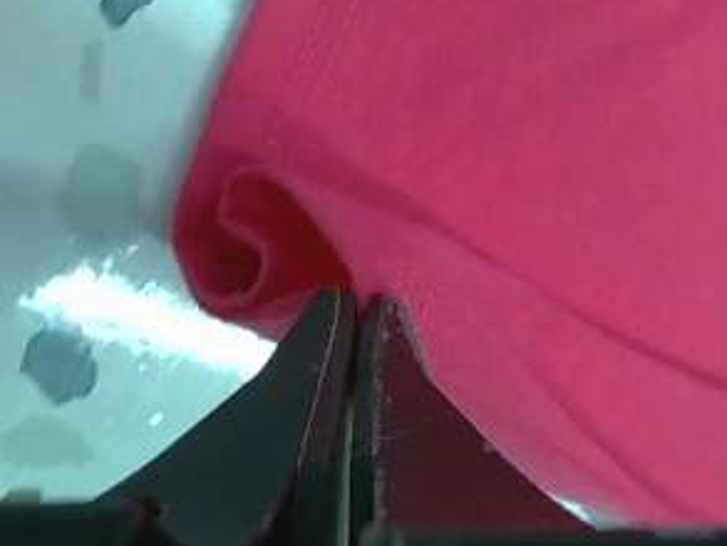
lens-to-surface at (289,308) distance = 7.4 inches
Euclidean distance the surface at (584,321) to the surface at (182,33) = 4.8 inches
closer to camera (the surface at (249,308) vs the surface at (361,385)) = The surface at (361,385)
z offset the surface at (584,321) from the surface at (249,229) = 2.1 inches
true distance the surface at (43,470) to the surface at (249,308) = 1.9 inches
